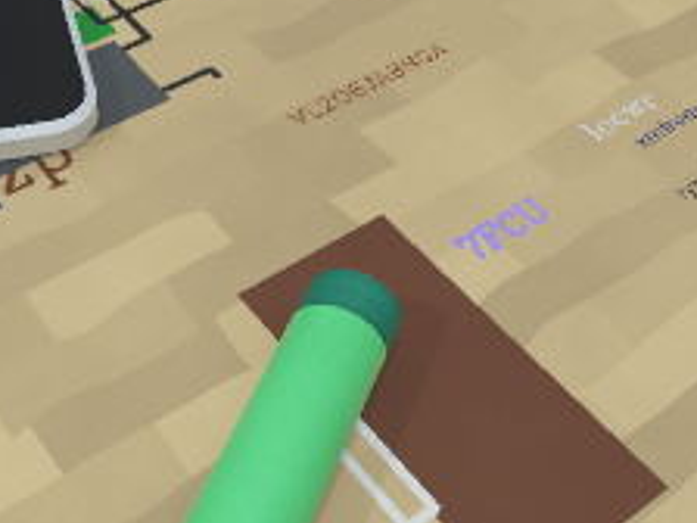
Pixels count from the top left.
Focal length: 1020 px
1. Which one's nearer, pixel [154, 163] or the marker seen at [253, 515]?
The marker seen at [253, 515].
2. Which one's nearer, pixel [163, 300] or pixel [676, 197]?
Pixel [163, 300].
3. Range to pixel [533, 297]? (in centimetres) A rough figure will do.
20 centimetres.
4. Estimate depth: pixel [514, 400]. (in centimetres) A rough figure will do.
18 centimetres.
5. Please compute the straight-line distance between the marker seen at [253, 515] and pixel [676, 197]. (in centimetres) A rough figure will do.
12 centimetres.
